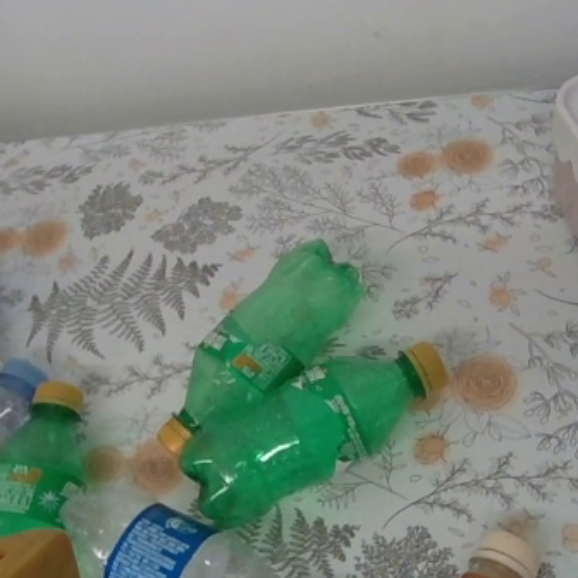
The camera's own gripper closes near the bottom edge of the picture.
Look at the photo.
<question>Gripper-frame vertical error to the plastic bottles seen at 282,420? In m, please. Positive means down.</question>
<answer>0.147</answer>
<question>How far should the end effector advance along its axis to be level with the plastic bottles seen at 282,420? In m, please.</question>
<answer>0.243</answer>
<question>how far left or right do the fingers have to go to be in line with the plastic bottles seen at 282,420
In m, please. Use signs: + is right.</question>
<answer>-0.030</answer>
